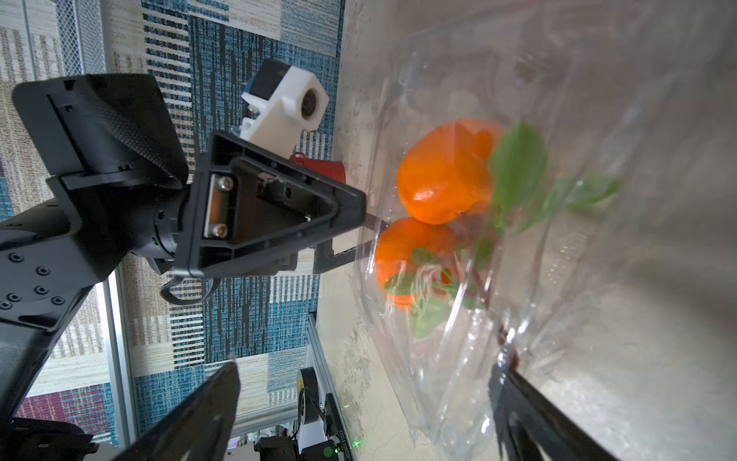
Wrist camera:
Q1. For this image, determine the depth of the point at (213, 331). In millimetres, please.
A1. 617 mm

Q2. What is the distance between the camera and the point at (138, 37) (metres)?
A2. 0.413 m

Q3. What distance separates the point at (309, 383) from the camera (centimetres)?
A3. 58.3 cm

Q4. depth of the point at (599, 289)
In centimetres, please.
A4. 11.9 cm

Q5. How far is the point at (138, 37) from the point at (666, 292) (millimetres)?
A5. 651 mm

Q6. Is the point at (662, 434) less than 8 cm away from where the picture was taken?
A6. no

